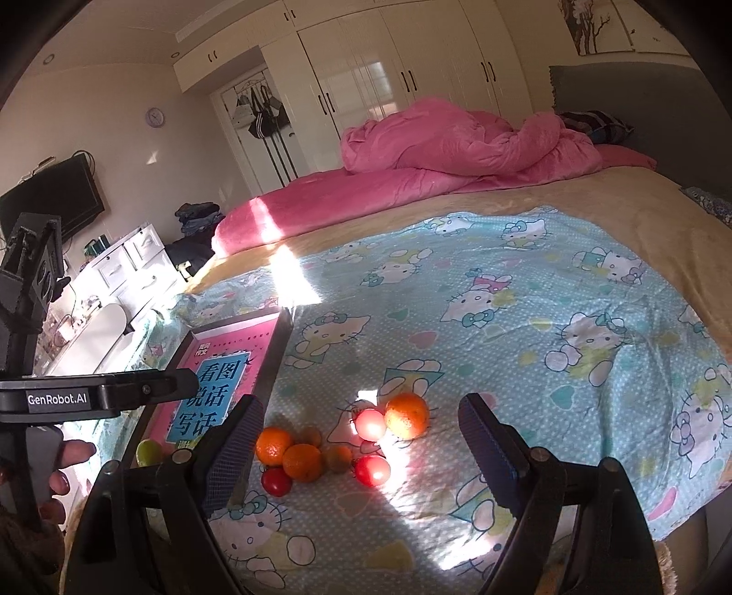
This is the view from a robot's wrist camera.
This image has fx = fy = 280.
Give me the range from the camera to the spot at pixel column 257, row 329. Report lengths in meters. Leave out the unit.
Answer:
0.445
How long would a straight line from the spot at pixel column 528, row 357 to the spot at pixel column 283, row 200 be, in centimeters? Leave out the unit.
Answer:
93.0
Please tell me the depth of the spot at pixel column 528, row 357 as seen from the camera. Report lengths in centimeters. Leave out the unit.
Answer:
25.0
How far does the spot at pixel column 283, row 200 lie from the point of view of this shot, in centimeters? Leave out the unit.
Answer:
91.5
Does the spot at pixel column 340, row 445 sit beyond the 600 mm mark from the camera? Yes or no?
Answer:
No
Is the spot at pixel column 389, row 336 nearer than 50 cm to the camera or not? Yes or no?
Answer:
Yes
